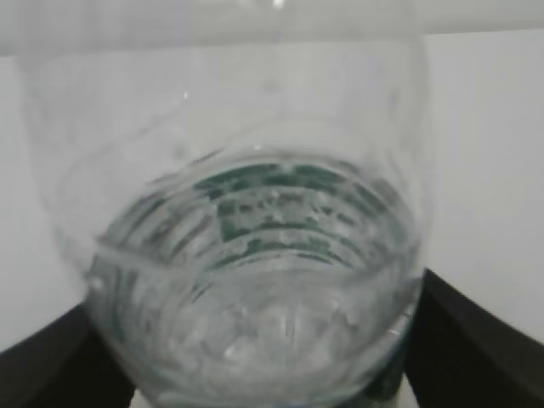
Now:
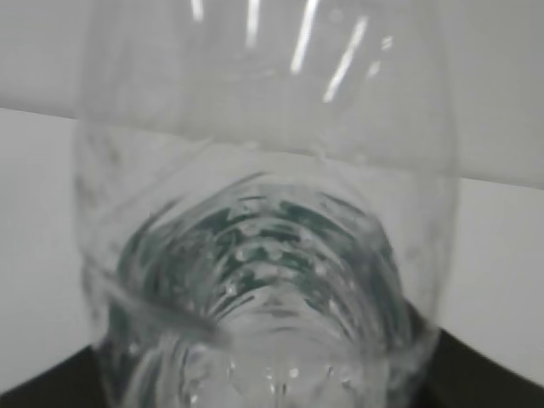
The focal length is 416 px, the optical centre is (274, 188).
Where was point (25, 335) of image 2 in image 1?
out of view
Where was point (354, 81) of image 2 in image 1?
out of view
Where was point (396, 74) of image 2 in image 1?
out of view
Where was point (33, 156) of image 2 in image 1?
out of view
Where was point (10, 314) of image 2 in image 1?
out of view
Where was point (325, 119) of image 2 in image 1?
out of view
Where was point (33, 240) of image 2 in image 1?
out of view
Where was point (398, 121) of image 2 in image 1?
out of view
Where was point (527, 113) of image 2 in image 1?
out of view
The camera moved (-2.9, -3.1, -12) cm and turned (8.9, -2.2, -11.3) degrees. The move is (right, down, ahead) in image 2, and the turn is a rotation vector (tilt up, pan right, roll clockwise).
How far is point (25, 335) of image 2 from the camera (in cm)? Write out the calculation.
In image 1: out of view, so can't triangulate
Estimated depth: about 27.1 cm
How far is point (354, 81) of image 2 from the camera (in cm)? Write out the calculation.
In image 1: out of view, so can't triangulate
Estimated depth: about 41.9 cm
